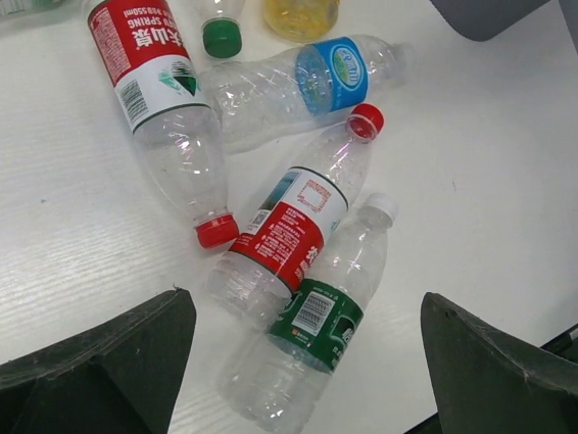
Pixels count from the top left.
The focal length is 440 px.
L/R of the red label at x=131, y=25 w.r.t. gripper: left
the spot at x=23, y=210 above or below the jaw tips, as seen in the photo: above
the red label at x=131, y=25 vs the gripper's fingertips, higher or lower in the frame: higher
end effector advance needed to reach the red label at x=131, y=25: 241 mm
